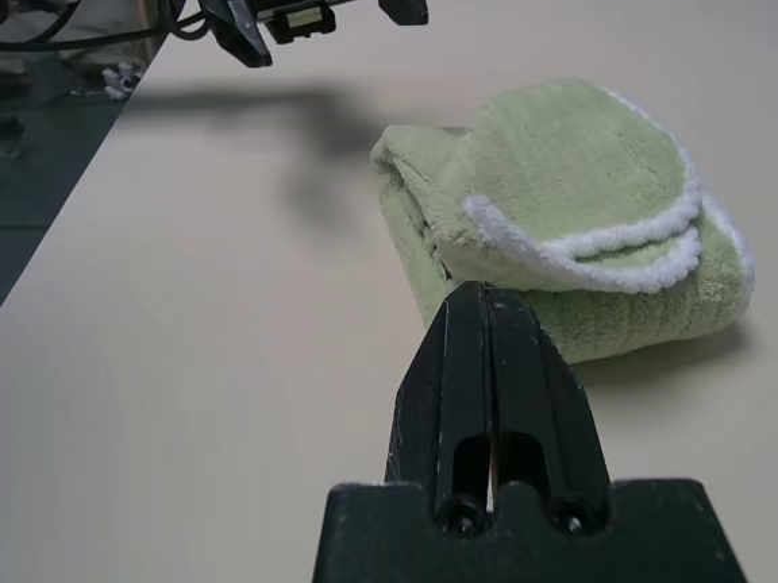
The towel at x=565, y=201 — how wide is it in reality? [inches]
around 5.2 in
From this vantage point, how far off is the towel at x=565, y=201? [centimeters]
around 20.2 cm
